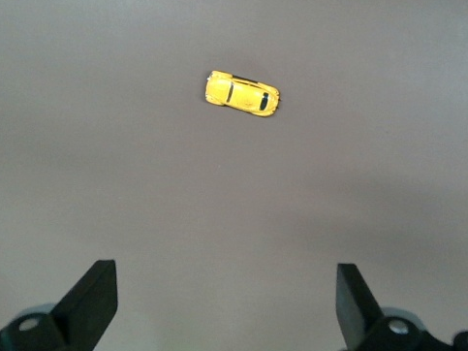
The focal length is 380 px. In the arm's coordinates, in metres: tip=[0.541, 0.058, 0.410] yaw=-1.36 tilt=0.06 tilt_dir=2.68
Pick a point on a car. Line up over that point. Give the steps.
Car: pixel (242, 93)
Going straight down, the gripper lands at: (254, 130)
Offset right in the picture: about -0.015 m
Offset up in the picture: about 0.057 m
Picture right, in the arm's axes = (cos(yaw), sin(yaw)) = (cos(-1.36), sin(-1.36)) = (0.209, -0.978)
Picture up, in the arm's axes = (-sin(yaw), cos(yaw)) = (0.978, 0.209)
Move = offset right * picture right + offset up * picture up = -0.015 * (0.209, -0.978) + 0.057 * (0.978, 0.209) = (0.053, 0.027) m
New position = tip + move = (0.541, 0.058) + (0.053, 0.027) = (0.594, 0.085) m
Length of the move = sqrt(0.053^2 + 0.027^2) = 0.059 m
Lined up before the move (within 0.02 m)? 0.059 >= 0.02, so no
